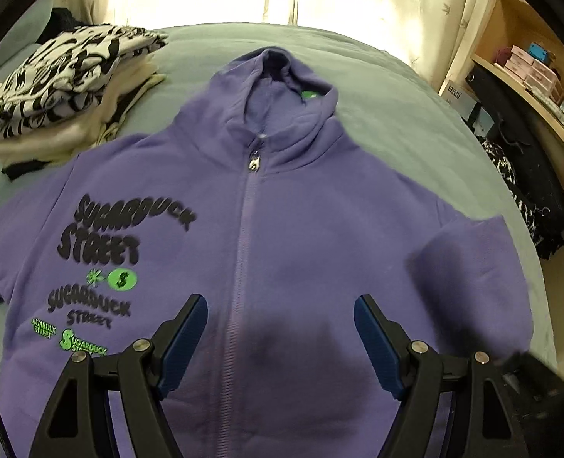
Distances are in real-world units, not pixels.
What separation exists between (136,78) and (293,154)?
317 millimetres

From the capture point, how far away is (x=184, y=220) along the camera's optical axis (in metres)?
0.199

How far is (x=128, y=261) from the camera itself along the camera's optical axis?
16.8 cm

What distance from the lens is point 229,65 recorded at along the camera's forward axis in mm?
342

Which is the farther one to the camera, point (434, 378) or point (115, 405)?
point (115, 405)

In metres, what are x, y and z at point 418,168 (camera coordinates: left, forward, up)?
(-0.204, 0.308, 0.092)

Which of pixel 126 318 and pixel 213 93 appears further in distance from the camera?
pixel 213 93

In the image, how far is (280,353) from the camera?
0.490 ft

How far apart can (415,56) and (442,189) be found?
970 mm

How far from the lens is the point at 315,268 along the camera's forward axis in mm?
191

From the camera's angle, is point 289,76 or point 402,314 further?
point 289,76

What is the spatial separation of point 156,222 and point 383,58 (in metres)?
0.923

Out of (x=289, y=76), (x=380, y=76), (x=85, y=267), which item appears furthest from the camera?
(x=380, y=76)

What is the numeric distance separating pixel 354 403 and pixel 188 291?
5.90 inches

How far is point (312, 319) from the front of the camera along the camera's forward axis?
167 millimetres

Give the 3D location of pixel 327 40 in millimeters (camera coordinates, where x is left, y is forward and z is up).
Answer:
(-167, 656, 693)

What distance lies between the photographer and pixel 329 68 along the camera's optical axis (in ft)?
1.518

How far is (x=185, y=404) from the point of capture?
114 mm

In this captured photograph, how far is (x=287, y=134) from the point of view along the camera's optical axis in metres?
0.256

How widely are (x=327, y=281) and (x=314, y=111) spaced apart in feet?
0.710

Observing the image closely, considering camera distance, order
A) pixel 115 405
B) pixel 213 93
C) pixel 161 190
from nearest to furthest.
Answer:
pixel 115 405
pixel 161 190
pixel 213 93

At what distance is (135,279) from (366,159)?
285 millimetres

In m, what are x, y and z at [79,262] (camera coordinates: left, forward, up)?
(0.180, 0.152, -0.028)
